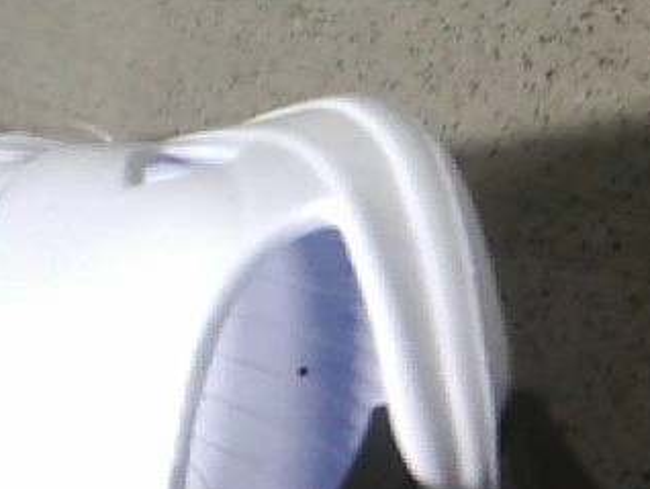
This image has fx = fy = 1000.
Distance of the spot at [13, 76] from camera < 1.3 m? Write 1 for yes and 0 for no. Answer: 1
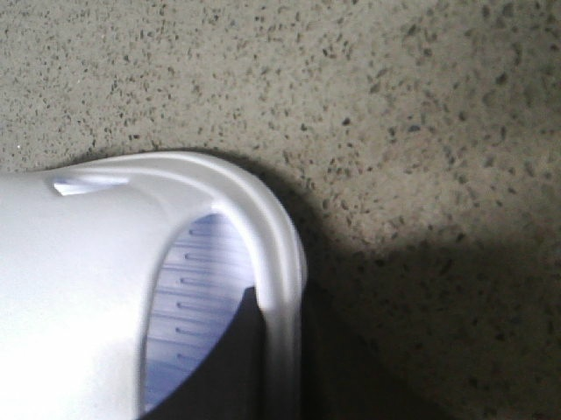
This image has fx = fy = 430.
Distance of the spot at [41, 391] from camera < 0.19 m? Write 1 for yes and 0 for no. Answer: 1
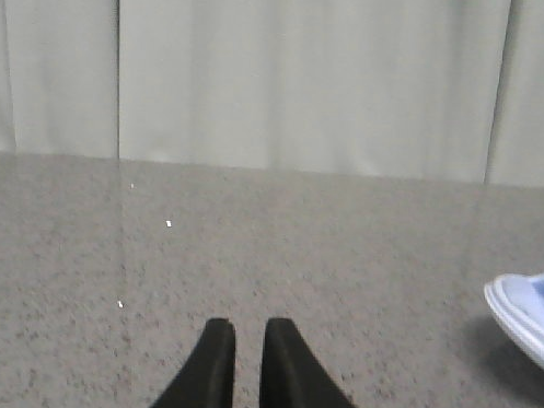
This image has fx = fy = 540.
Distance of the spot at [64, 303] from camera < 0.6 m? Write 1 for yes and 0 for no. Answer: 1
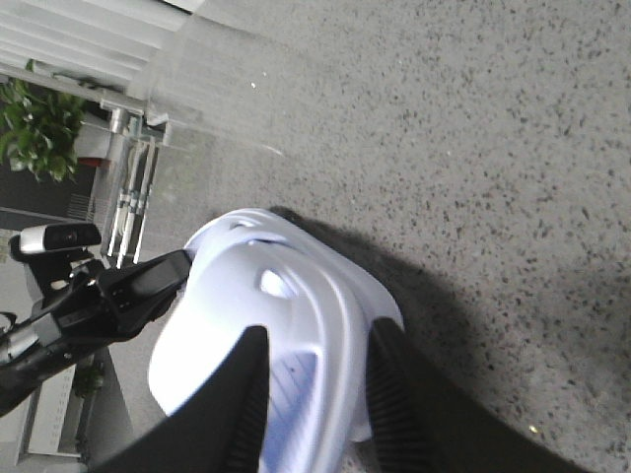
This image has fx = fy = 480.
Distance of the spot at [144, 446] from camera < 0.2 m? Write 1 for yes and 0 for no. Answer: 1
